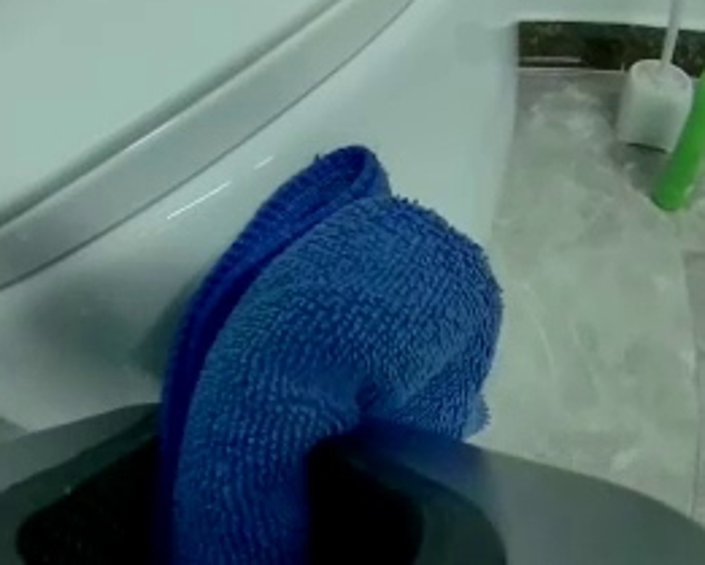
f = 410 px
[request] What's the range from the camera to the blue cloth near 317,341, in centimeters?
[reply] 8.5
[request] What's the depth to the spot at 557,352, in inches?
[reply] 18.7
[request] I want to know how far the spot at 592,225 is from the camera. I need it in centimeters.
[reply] 54.3
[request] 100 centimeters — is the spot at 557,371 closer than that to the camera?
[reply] Yes.
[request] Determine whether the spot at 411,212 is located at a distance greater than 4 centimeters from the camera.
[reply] Yes.
